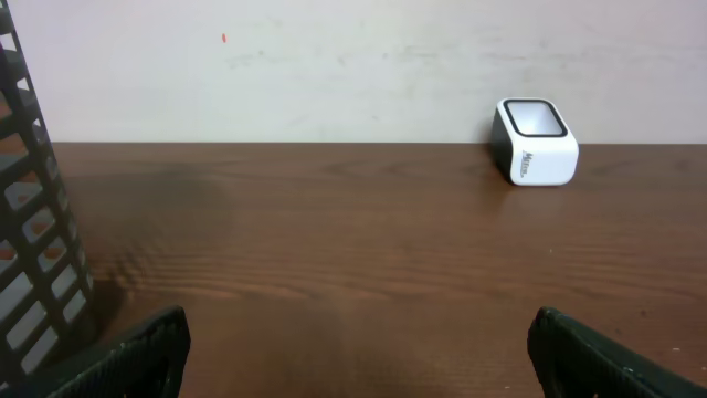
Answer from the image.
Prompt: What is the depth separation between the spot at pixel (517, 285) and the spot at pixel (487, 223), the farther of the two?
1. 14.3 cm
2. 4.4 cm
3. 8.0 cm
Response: 3.

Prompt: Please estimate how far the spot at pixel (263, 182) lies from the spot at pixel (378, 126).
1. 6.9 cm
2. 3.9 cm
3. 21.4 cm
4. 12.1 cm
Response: 3.

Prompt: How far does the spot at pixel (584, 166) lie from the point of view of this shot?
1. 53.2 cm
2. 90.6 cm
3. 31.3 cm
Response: 1.

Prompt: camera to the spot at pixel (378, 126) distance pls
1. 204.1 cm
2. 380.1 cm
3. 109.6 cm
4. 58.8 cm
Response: 4.

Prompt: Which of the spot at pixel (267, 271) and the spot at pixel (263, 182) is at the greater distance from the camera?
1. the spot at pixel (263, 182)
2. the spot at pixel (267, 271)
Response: 1.

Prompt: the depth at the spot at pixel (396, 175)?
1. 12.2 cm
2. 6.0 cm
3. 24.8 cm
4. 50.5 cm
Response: 4.

